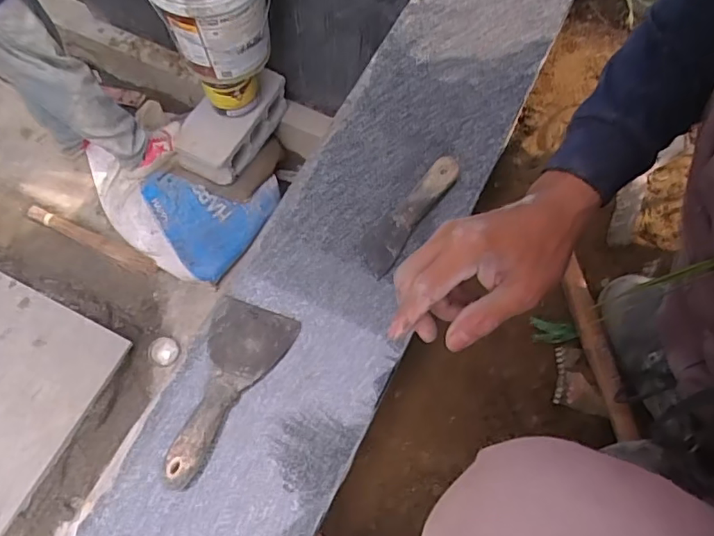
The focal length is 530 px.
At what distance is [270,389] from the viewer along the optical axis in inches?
22.24

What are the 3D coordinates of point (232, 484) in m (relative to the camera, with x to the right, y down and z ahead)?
(-0.124, 0.216, 0.531)

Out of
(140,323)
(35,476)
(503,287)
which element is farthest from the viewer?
(140,323)

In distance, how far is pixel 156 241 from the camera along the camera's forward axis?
172.1 centimetres

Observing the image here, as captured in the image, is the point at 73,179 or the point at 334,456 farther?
the point at 73,179

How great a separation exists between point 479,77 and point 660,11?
37.0cm

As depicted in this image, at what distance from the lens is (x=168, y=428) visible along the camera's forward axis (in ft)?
1.807

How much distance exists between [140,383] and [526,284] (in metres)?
1.469

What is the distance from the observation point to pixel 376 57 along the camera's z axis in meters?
0.736

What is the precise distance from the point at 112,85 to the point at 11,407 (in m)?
1.389

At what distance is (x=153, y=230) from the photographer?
5.696ft

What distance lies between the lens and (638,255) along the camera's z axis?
0.729 metres

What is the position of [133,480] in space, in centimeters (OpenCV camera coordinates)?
(-22.2, 21.1, 53.0)

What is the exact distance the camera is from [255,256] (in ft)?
2.055

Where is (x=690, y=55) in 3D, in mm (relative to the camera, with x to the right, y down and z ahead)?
(214, -136, 343)

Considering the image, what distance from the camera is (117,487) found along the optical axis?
1.730 feet

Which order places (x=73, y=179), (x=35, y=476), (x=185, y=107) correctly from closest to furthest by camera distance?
1. (x=35, y=476)
2. (x=73, y=179)
3. (x=185, y=107)

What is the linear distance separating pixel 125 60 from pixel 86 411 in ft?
4.619

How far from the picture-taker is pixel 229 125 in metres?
1.736

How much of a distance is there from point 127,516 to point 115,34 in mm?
2099

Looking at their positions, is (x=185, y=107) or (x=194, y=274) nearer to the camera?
(x=194, y=274)

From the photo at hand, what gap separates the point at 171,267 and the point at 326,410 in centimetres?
128.0
